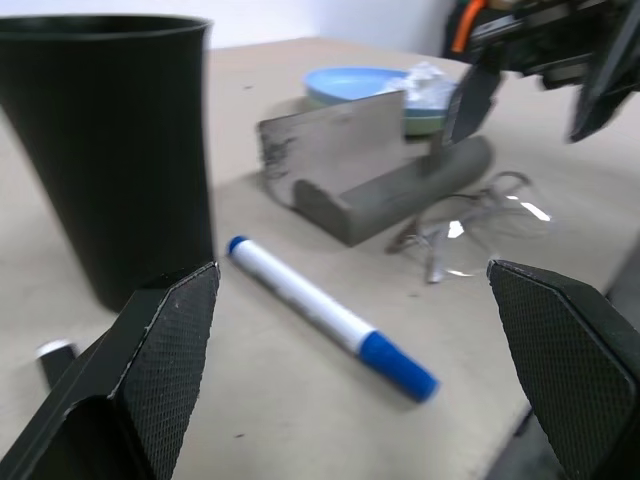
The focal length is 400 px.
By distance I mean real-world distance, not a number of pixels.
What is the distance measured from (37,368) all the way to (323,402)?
11.3 centimetres

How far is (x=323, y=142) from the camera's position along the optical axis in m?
0.277

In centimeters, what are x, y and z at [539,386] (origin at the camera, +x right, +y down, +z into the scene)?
(4.4, 2.9, 7.9)

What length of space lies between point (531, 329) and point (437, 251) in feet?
0.469

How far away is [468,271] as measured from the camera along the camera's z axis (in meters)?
0.209

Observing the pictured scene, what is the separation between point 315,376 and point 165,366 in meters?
0.091

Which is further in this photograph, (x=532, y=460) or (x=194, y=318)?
(x=532, y=460)

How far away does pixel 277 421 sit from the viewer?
13.6 cm

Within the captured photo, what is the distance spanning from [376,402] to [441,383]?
0.027 meters

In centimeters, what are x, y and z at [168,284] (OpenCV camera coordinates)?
(-3.1, 0.8, 7.9)

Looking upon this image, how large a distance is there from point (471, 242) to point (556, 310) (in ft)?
0.540

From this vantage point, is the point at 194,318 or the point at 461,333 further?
the point at 461,333

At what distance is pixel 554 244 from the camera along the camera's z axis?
0.765 feet

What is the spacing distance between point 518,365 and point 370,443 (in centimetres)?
6.4

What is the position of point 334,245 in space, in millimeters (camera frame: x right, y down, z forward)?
(6, 1, 225)

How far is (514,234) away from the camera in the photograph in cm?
24.0

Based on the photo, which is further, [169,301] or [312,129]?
[312,129]

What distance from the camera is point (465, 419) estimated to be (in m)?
0.138

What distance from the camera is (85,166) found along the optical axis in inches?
5.08

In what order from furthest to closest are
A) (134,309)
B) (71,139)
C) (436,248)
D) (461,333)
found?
1. (436,248)
2. (461,333)
3. (71,139)
4. (134,309)

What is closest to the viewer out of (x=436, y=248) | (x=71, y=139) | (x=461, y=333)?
(x=71, y=139)

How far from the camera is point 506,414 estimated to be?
14.0cm

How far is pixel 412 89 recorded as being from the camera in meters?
0.373
